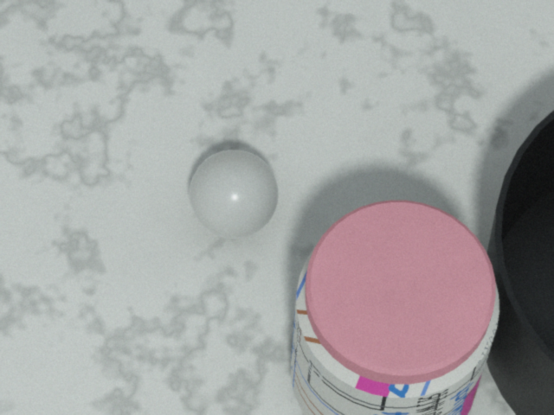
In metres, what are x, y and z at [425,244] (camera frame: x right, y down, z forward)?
(0.064, 0.016, 0.950)

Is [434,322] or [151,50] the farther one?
[151,50]

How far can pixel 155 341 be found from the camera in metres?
1.047

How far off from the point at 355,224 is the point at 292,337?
0.114 meters

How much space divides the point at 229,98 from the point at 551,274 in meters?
0.183

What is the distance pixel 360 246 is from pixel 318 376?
0.204 ft

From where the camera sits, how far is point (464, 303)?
0.939 metres

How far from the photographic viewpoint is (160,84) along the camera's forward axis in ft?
3.624

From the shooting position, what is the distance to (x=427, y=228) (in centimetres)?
95.3

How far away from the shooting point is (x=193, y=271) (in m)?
1.063

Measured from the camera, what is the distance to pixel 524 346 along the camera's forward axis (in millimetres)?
967

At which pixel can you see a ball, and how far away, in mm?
[234, 194], 1035 mm

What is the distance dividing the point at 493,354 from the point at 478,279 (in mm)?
89

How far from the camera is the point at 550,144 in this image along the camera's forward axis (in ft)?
3.357

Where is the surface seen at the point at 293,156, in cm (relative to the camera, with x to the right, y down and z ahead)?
(0.8, -2.5, 108.9)

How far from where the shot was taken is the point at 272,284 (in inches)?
41.76

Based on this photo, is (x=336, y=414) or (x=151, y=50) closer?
(x=336, y=414)
